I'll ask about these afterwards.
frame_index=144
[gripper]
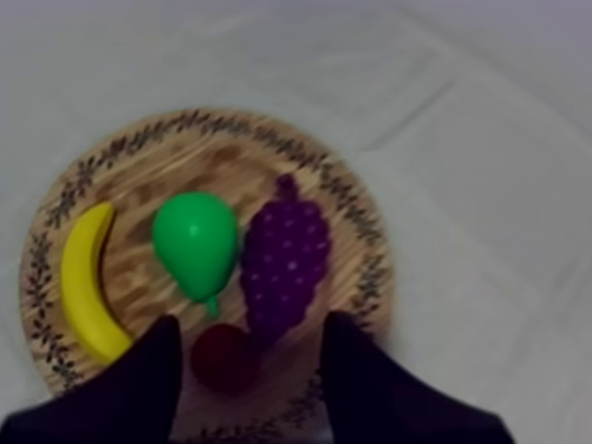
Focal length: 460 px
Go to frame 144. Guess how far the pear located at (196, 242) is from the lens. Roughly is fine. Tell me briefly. Estimated at 31cm.
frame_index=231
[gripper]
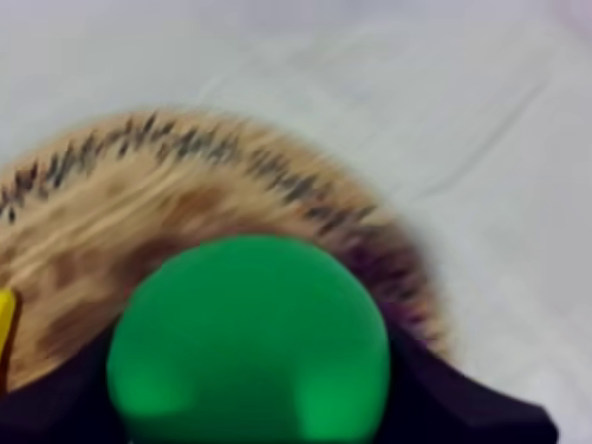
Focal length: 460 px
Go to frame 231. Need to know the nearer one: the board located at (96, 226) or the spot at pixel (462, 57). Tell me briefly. I'd say the board located at (96, 226).
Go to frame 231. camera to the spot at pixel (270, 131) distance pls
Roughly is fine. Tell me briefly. 24cm, roughly.
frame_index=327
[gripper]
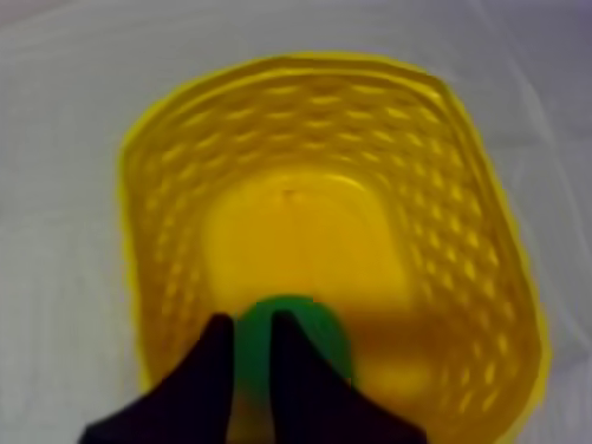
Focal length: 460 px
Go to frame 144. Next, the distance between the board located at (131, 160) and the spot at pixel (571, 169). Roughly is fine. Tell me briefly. My estimate is 44cm.
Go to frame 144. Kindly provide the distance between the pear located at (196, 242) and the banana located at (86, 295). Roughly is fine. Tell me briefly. Roughly 9cm in a straight line.
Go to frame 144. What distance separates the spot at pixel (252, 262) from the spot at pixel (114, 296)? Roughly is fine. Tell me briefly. approx 12cm
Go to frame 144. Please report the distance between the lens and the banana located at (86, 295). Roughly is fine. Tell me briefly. The banana located at (86, 295) sits about 30cm away.
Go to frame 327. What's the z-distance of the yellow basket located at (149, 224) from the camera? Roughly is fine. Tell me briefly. That's 22cm.
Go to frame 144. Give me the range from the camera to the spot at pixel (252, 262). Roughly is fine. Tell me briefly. 32cm or so.
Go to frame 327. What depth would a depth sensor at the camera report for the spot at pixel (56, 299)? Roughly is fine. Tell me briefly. 28cm, roughly.
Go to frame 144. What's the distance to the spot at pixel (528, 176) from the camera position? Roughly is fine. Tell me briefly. Its depth is about 42cm.
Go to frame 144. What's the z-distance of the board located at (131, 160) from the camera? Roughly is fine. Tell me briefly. The board located at (131, 160) sits about 39cm away.
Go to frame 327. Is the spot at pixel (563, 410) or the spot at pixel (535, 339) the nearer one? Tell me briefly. I'd say the spot at pixel (535, 339).
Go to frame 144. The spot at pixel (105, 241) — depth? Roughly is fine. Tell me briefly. It's 36cm away.
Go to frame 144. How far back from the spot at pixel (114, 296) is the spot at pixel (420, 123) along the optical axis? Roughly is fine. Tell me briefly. by 9cm
